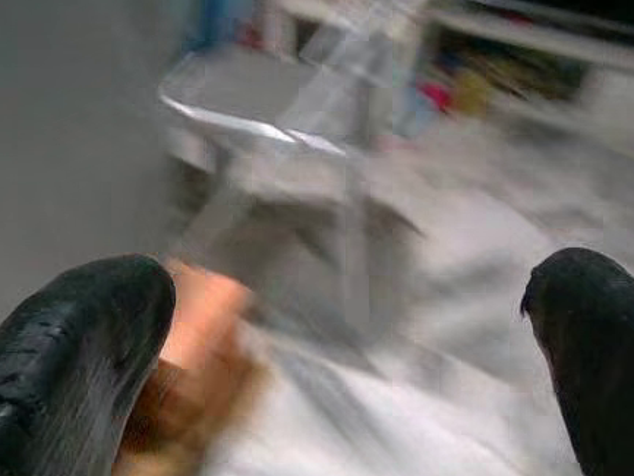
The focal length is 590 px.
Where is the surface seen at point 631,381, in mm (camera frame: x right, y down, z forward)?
(39, 18, 74)

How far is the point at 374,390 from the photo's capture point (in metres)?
1.044

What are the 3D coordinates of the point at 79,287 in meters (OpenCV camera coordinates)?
(-0.031, 0.006, 0.075)

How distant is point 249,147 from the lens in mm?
1003

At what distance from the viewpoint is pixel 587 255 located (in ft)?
0.316

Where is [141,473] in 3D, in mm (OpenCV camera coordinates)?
(-257, 345, 848)

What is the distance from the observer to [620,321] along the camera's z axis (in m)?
0.077

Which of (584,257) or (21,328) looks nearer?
(21,328)

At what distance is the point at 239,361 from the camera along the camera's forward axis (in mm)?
990

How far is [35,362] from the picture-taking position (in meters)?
0.062

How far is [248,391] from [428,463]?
0.313 meters

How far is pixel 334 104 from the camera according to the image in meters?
0.923

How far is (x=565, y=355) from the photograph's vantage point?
3.58 inches

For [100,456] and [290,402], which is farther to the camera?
[290,402]

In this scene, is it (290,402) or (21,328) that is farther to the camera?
(290,402)

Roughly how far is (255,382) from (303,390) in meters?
0.085

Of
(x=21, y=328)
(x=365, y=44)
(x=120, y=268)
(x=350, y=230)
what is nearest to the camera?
(x=21, y=328)

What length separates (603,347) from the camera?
8.0 cm

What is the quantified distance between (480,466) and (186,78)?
845mm

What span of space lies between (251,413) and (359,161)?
0.455m

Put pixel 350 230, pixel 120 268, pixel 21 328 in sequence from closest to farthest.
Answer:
pixel 21 328 → pixel 120 268 → pixel 350 230

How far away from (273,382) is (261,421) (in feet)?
0.265

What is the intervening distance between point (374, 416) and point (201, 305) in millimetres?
353
